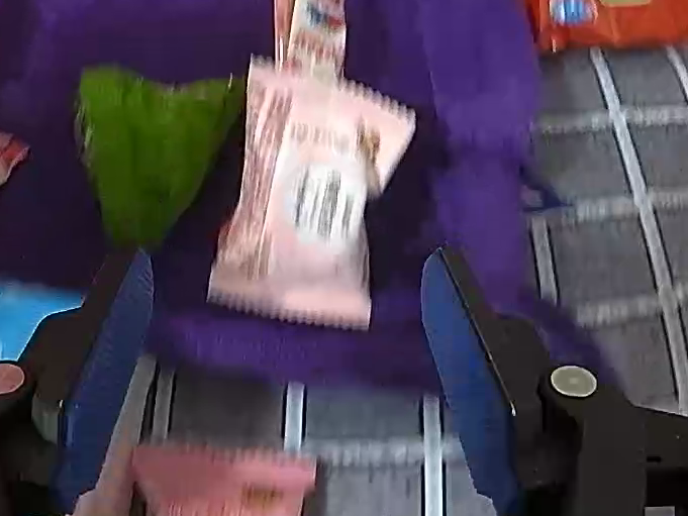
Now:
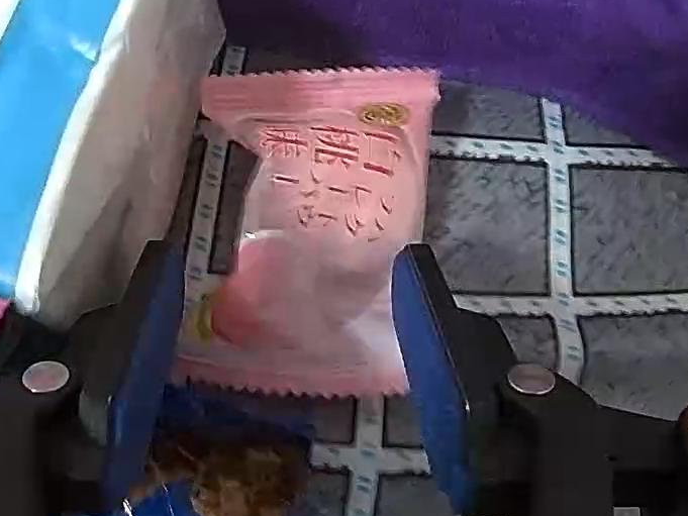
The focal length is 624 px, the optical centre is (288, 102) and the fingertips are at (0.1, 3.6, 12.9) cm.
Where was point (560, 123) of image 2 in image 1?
[437, 418]
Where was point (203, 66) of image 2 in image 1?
[135, 424]
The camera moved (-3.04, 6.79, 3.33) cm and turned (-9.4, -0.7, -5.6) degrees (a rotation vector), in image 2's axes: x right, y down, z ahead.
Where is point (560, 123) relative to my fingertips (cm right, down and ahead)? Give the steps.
Same point in image 1: (437, 418)
Lens distortion: too large to triangulate
Depth ≈ 15.0 cm
Right of the camera ≈ 7.0 cm
Down from the camera ≈ 0.6 cm
Offset = (right, down, depth) - fingertips = (7.0, 0.6, 15.0) - (0.1, 3.6, 12.9) = (6.9, -3.0, 2.1) cm
Is that point where the fingertips would close? no
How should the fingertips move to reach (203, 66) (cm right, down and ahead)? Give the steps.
Same point in image 1: (135, 424)
Lens distortion: too large to triangulate
Depth ≈ 15.0 cm
Right of the camera = (x - centre x) * depth / focal length = (203 - 288) * 15.0 / 624 = -2.0 cm
Down from the camera = (y - centre y) * depth / focal length = (66 - 102) * 15.0 / 624 = -0.9 cm
Offset = (right, down, depth) - fingertips = (-2.0, -0.9, 15.0) - (0.1, 3.6, 12.9) = (-2.1, -4.5, 2.1) cm
Is that point where the fingertips would close? no
